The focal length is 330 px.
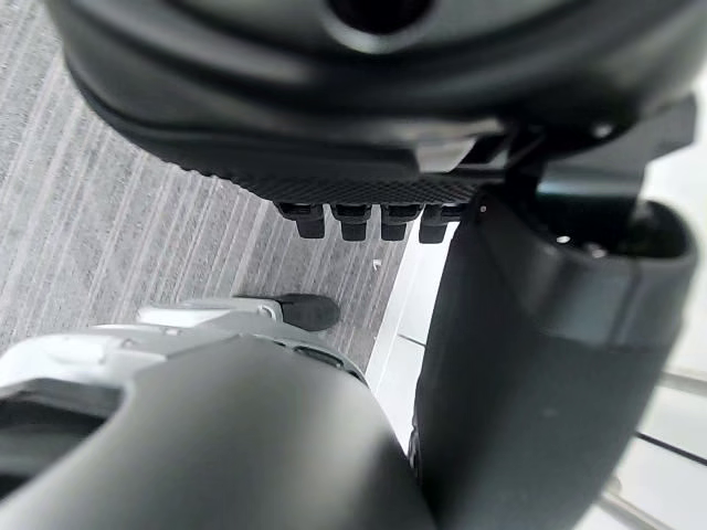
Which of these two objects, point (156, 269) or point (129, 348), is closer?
point (129, 348)

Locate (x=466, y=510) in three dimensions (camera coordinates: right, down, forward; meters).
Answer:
(0.018, 0.043, 0.063)

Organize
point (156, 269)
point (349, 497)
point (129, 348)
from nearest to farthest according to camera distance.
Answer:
1. point (349, 497)
2. point (129, 348)
3. point (156, 269)

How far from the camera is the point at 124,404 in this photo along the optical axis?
68 mm

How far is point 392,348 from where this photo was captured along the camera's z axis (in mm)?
563

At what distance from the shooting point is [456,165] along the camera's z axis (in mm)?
60

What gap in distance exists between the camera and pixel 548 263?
0.045 m

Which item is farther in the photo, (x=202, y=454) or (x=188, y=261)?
(x=188, y=261)

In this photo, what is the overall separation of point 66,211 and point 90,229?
1.58 inches

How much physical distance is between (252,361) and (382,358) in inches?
20.00

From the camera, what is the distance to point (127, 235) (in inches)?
20.62

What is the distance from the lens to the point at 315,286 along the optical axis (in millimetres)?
608

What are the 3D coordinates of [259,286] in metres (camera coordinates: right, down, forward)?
(-0.194, 0.008, 0.580)

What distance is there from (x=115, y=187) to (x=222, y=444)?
1.998 ft

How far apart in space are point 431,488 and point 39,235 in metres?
0.674

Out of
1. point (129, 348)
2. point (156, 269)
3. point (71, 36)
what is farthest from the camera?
point (156, 269)

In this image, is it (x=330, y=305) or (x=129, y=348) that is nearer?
(x=129, y=348)

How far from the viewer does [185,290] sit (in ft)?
1.805

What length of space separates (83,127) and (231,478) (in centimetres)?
66.4

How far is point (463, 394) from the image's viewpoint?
2.38 inches

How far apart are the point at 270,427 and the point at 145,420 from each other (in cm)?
2.5

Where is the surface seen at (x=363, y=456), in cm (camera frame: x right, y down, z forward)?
(-0.1, 4.0, 7.7)

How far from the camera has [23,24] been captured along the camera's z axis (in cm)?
47.1
